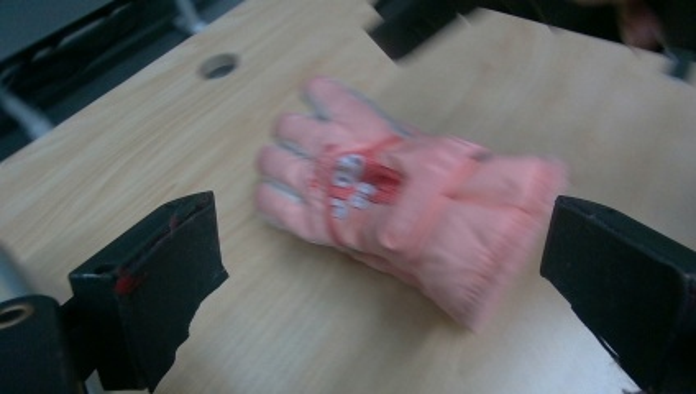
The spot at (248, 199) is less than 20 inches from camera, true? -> yep
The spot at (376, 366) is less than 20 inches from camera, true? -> yep
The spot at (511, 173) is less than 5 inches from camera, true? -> nope
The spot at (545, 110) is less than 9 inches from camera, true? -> nope
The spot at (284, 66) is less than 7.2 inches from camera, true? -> nope
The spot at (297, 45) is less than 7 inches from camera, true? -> nope
